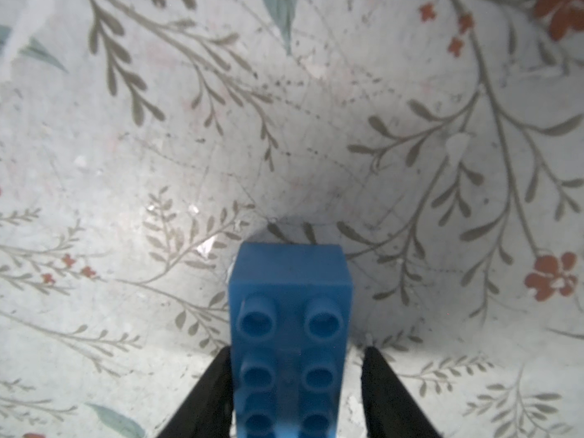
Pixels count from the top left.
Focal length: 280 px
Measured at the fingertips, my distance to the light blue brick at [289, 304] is 3.7 cm.
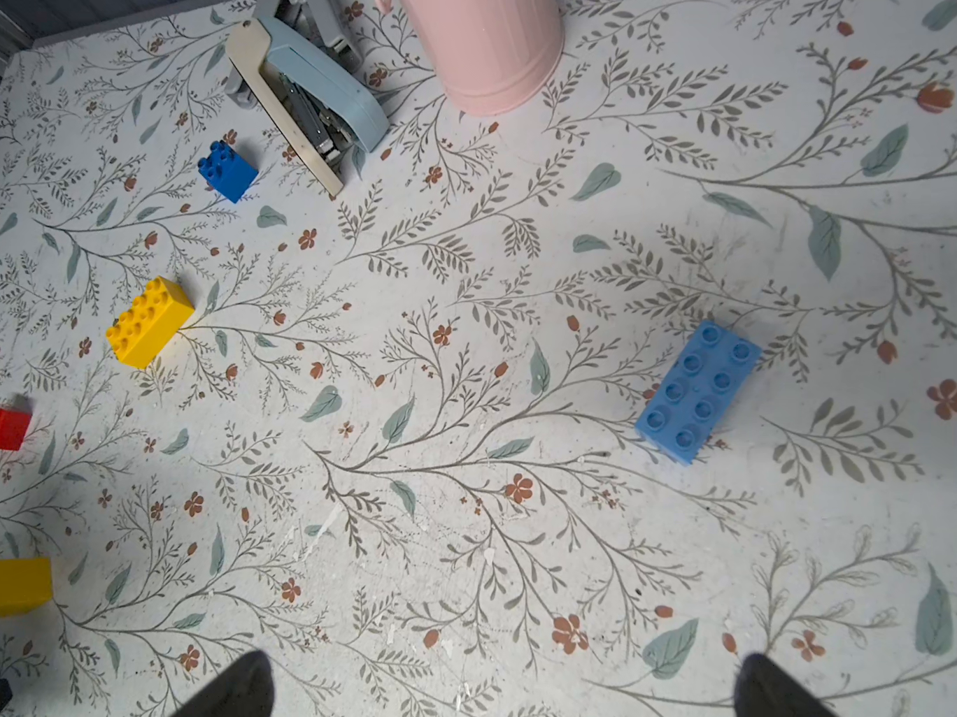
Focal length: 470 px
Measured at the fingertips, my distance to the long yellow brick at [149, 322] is 40.3 cm.
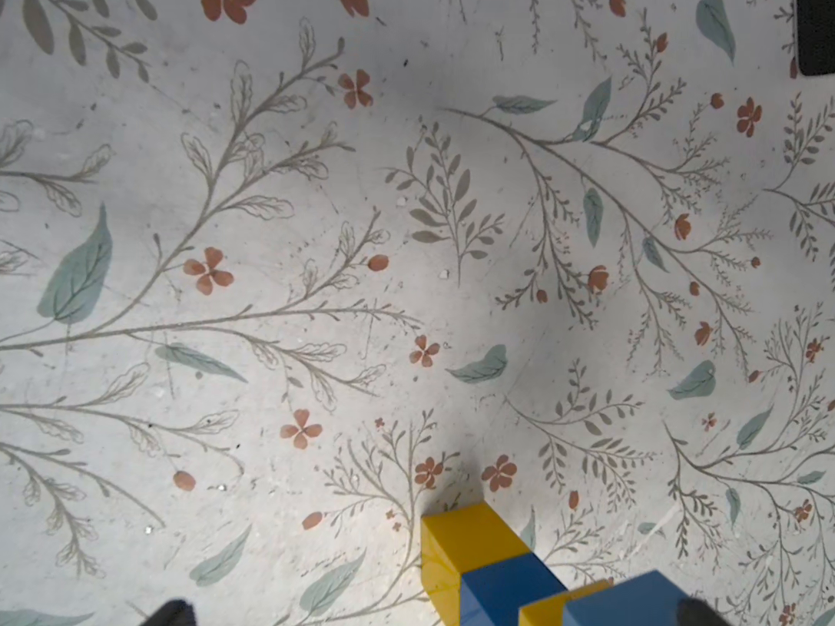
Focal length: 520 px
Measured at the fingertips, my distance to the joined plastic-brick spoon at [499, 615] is 8.9 cm.
